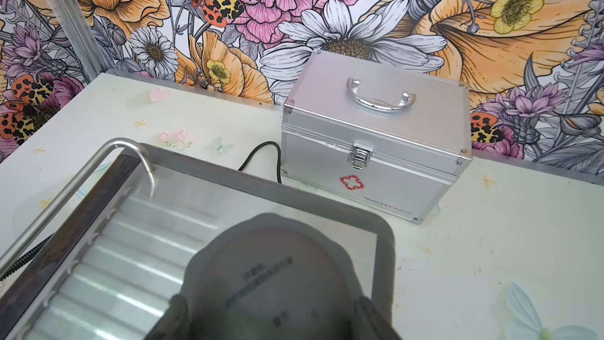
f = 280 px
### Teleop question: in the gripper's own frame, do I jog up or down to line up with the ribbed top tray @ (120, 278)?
down

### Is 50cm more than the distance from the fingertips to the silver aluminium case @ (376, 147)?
yes

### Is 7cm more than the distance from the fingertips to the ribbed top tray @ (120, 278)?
no

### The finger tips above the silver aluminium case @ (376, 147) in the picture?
no

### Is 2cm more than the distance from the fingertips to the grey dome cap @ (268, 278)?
yes

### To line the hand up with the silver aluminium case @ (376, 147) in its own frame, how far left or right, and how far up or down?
14.7cm right; 8.8cm down

